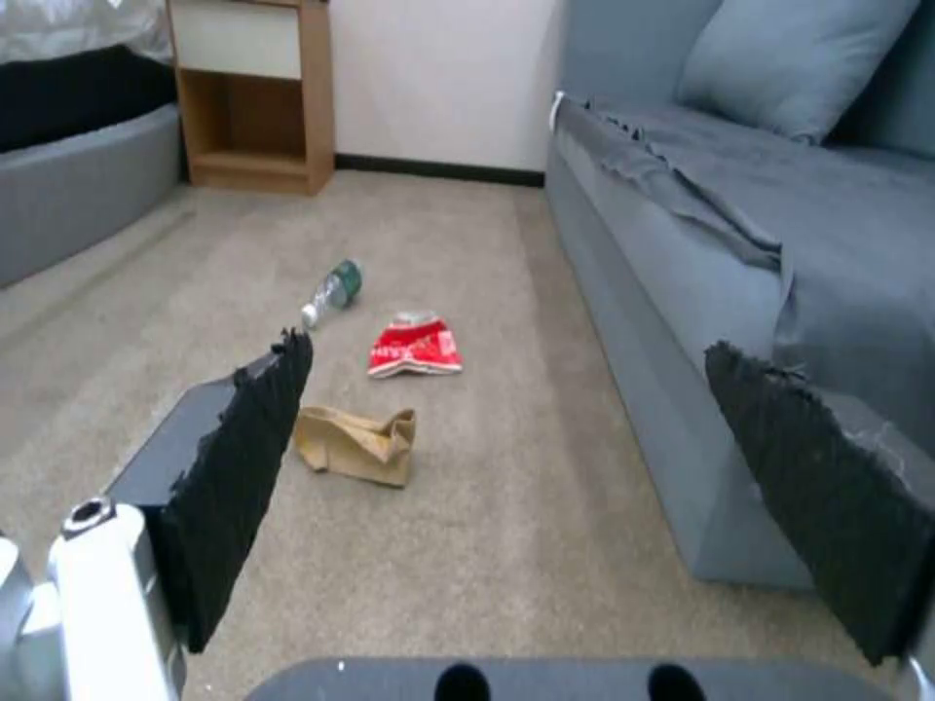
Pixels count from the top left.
**Question:** What's your best estimate of how long the red-white snack packet is in cm? Format: JSON
**Answer:** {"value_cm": 14.9}

**Question:** Depth of the bottle from the viewer in cm? Format: JSON
**Answer:** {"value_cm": 97.8}

**Question:** please estimate depth for the red-white snack packet
I need it in cm. Format: JSON
**Answer:** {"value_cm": 87.5}

**Question:** What's the spatial distance between the red-white snack packet at (x=417, y=342) and the bottle at (x=336, y=293) in cm? Format: JSON
**Answer:** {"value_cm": 21.9}

